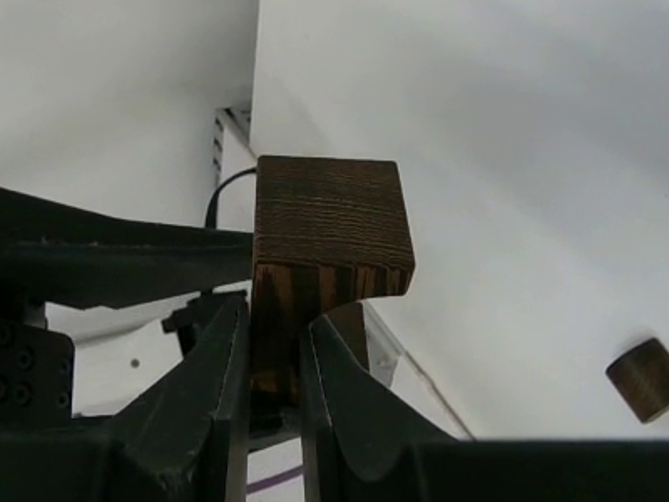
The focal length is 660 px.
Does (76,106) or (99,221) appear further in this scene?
(76,106)

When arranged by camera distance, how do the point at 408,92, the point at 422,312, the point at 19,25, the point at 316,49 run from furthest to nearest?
the point at 19,25
the point at 316,49
the point at 422,312
the point at 408,92

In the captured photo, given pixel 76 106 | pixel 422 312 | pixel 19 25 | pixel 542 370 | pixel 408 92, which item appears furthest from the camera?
pixel 76 106

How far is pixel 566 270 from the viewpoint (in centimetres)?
37.6

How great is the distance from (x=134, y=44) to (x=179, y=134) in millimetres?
139

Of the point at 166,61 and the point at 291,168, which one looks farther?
the point at 166,61

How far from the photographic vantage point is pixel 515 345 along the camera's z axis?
424 mm

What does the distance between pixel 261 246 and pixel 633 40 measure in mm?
260

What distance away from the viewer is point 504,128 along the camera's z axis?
394 millimetres

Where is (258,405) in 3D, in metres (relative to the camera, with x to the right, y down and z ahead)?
(-0.017, 0.035, 0.148)

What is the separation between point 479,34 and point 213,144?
1.761 ft

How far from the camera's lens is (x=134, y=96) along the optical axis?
774mm

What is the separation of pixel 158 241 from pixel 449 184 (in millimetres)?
321

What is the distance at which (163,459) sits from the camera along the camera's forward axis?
0.067m

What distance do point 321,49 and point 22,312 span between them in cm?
44.0

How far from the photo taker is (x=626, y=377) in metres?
0.335

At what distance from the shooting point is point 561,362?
39.3 centimetres

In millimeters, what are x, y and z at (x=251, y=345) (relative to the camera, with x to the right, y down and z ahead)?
(-17, 19, 135)

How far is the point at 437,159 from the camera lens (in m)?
0.457

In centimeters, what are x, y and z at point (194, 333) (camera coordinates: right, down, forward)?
(-11.2, 6.6, 52.2)

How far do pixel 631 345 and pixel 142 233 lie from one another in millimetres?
279

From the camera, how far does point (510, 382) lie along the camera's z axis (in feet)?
1.433
